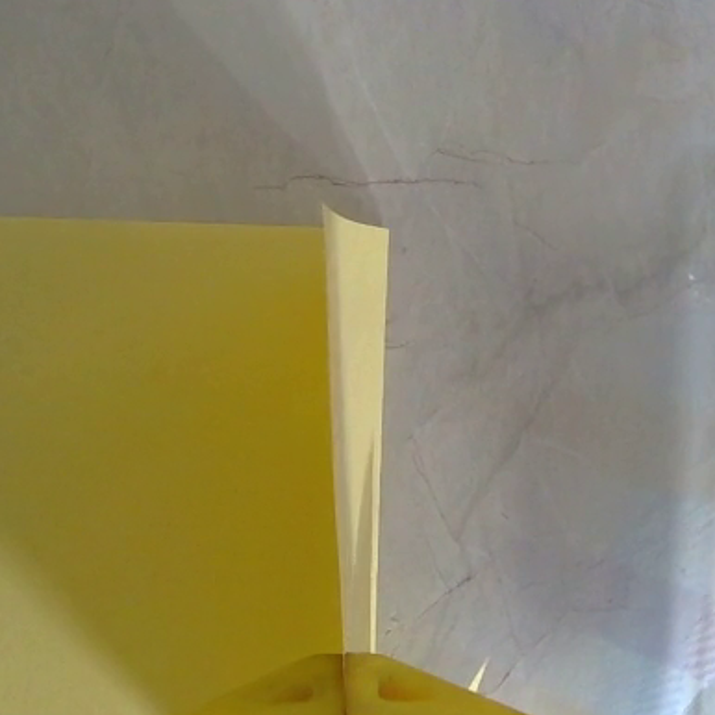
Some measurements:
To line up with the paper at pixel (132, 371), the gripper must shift left.
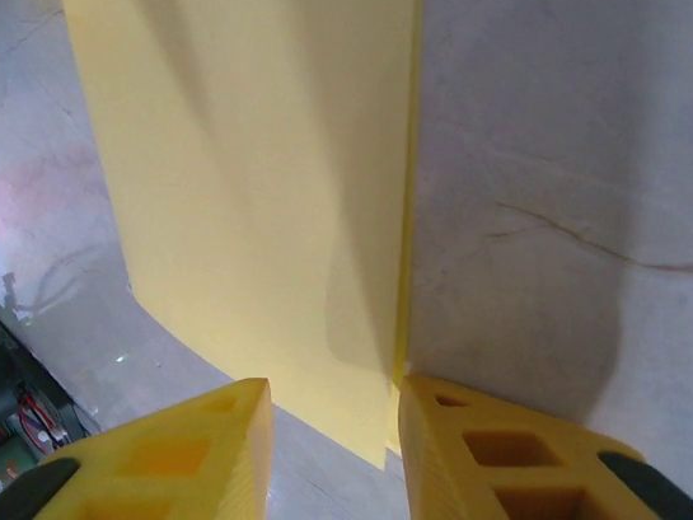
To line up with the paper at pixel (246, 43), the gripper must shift left.
